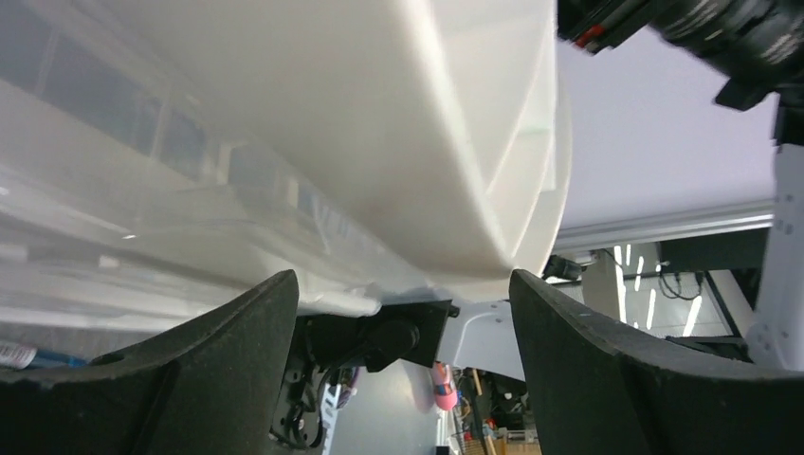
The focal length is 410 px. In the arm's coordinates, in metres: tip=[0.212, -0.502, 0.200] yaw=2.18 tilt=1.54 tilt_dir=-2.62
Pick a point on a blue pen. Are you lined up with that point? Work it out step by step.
Blue pen: pixel (21, 355)
Spot straight below the gripper: (58, 341)
Offset right in the picture ≈ -0.012 m
Offset up in the picture ≈ -0.011 m
Picture right, in the arm's axes = (cos(yaw), sin(yaw)) = (cos(2.18), sin(2.18)) = (-0.572, 0.820)
Picture up, in the arm's axes = (-sin(yaw), cos(yaw)) = (-0.820, -0.572)
Move = offset right * picture right + offset up * picture up = -0.012 * (-0.572, 0.820) + (-0.011) * (-0.820, -0.572) = (0.016, -0.004) m
Target = tip + move = (0.212, -0.502) + (0.016, -0.004) = (0.228, -0.506) m
Length of the move = sqrt(0.016^2 + (-0.004)^2) = 0.016 m
Lined up (within 0.02 m)? 0.016 < 0.02, so yes
